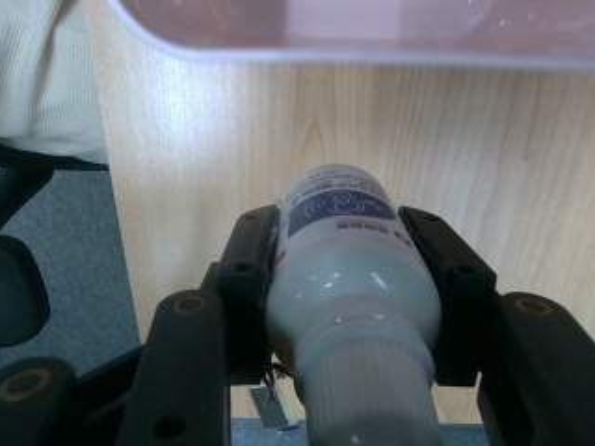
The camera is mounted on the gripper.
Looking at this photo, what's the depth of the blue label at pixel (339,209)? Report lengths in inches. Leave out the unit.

3.3

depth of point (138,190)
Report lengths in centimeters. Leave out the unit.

25.6

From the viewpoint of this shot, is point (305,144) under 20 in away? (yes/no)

Yes.

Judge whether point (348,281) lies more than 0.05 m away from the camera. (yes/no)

Yes.

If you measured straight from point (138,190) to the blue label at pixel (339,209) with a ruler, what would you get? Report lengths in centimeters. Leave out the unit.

20.4

